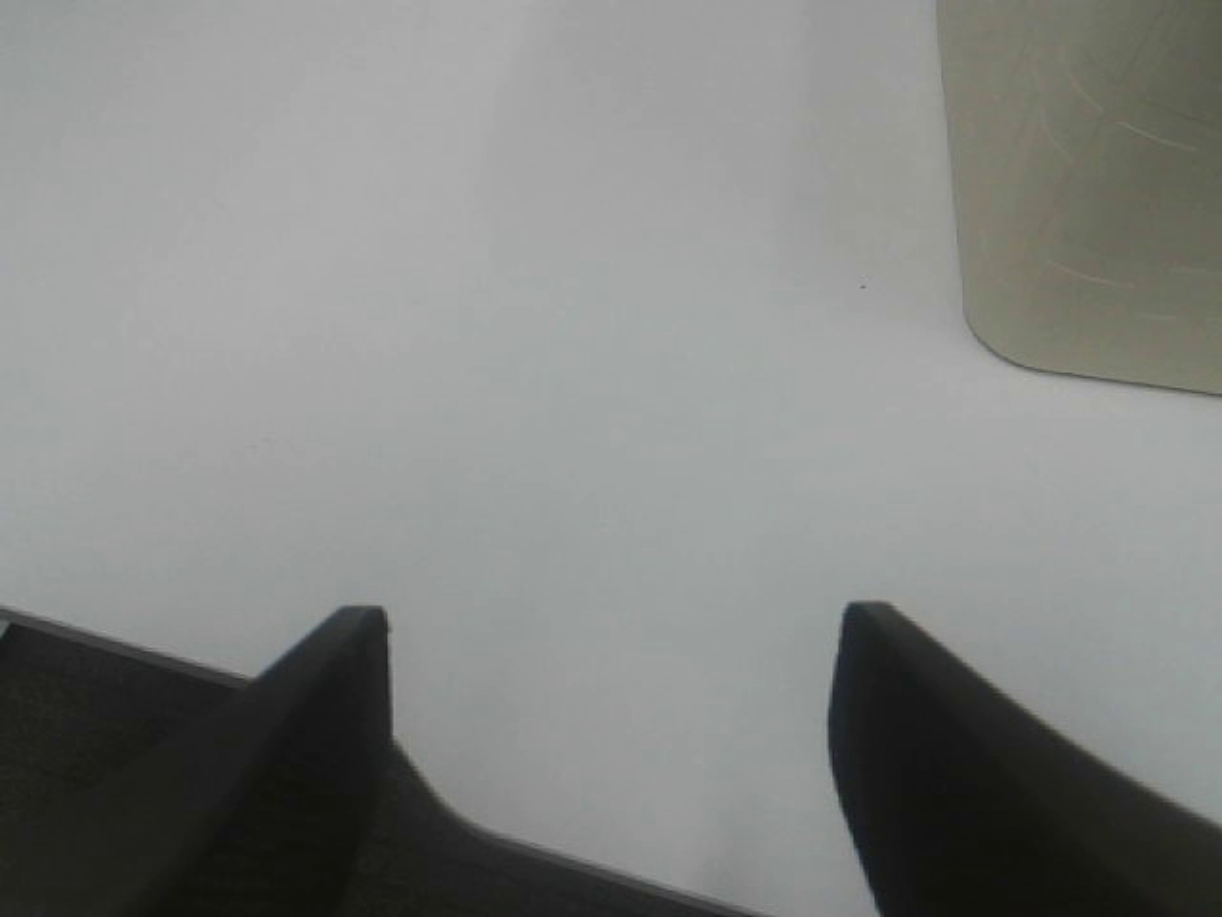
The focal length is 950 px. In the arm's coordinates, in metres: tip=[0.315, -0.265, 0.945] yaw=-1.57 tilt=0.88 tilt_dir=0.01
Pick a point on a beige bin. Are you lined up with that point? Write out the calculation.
Beige bin: at (1089, 190)
Spot straight below the gripper: (601, 853)
Offset right in the picture ~ 0.176 m
Offset up in the picture ~ 0.211 m
Picture right, in the arm's axes = (cos(yaw), sin(yaw)) = (cos(-1.57), sin(-1.57)) = (0.001, -1.000)
Picture up, in the arm's axes = (-sin(yaw), cos(yaw)) = (1.000, 0.001)
Move = offset right * picture right + offset up * picture up = 0.176 * (0.001, -1.000) + 0.211 * (1.000, 0.001) = (0.211, -0.176) m
New position = tip + move = (0.315, -0.265) + (0.211, -0.176) = (0.526, -0.441) m
Distance to move = sqrt(0.211**2 + (-0.176)**2) = 0.275 m
Lined up (within 0.02 m)? 0.275 >= 0.02, so no
